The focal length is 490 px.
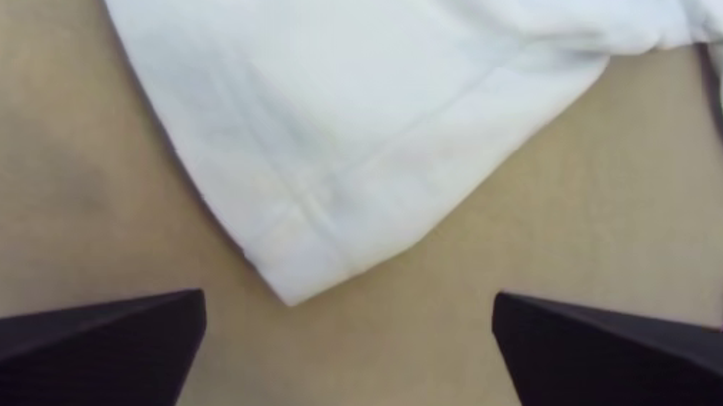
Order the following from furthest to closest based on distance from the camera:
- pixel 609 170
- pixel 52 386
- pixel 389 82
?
pixel 609 170
pixel 389 82
pixel 52 386

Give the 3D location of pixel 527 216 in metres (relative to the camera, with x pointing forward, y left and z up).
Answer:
(0.202, -0.071, -0.006)

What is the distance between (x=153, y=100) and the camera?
131 millimetres

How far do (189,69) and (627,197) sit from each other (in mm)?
226

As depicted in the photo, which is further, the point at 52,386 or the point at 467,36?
the point at 467,36

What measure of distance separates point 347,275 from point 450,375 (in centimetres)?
6.5

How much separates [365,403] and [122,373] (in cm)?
11.4

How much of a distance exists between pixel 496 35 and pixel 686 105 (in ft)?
0.628

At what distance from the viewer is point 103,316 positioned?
0.069m

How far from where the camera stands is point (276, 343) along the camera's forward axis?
151 millimetres

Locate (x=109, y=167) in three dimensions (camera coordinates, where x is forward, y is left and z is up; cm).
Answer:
(12.6, 7.1, 0.9)

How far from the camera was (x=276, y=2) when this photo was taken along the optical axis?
5.79 inches

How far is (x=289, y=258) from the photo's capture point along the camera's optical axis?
153 mm

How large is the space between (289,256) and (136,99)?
0.219 ft

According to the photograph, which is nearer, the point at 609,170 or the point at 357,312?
the point at 357,312

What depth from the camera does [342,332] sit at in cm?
16.2

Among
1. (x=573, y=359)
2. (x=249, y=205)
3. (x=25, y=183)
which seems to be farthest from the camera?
(x=249, y=205)

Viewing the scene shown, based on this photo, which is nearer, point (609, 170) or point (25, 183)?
point (25, 183)

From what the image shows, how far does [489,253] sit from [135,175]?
13.4 cm

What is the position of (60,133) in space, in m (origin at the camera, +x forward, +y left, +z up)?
(0.119, 0.084, 0.019)

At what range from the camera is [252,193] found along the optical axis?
146 mm

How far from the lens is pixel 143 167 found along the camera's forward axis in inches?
5.15

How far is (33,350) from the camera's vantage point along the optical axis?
50mm
